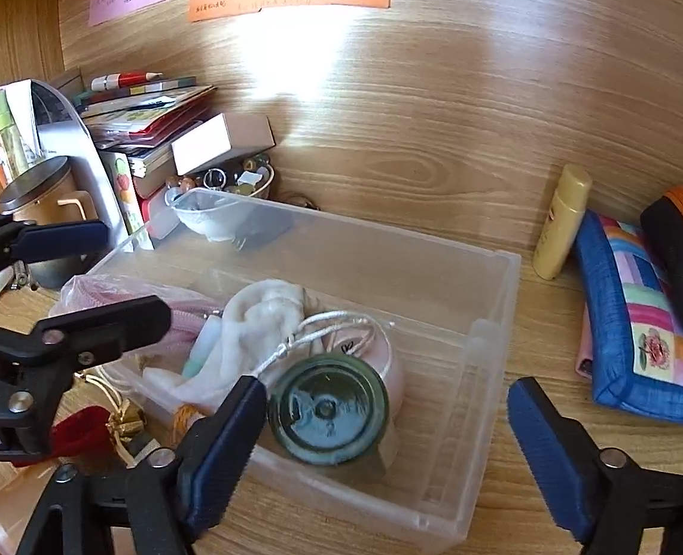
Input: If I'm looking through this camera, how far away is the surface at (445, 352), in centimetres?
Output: 24.6 cm
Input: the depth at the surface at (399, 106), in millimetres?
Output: 299 mm
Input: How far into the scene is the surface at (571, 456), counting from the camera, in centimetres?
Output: 6.2 cm
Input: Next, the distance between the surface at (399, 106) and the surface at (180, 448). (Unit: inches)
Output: 12.1 in
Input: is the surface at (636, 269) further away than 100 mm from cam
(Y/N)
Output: Y
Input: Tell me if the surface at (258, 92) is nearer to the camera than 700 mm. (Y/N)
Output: Y
